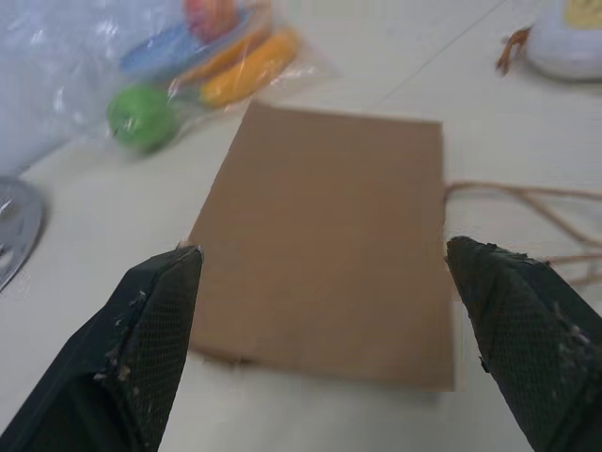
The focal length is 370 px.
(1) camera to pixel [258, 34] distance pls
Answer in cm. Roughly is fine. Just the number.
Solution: 46
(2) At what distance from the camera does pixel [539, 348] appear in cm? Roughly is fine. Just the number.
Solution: 7
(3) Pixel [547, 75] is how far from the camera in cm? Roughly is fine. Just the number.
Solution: 34
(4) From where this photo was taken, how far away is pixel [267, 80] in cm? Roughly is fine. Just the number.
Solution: 46
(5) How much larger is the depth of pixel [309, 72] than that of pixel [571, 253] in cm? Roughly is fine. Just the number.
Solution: 23
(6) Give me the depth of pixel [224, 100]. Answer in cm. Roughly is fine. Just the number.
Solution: 45
